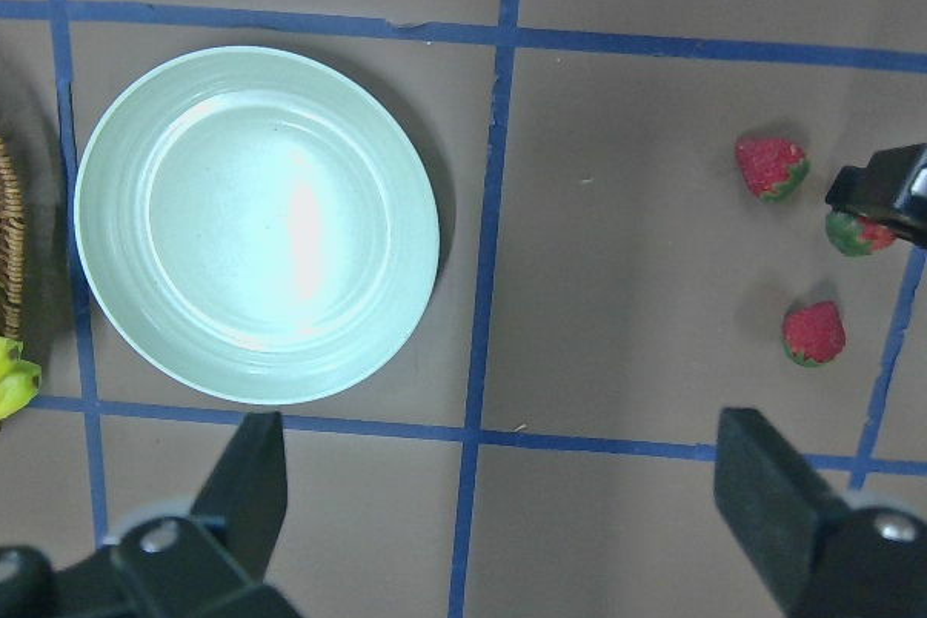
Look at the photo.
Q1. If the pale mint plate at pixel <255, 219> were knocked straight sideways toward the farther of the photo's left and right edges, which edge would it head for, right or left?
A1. right

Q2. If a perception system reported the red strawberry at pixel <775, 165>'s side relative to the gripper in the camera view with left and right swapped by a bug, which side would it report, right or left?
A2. left

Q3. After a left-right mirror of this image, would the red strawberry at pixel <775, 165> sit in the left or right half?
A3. left

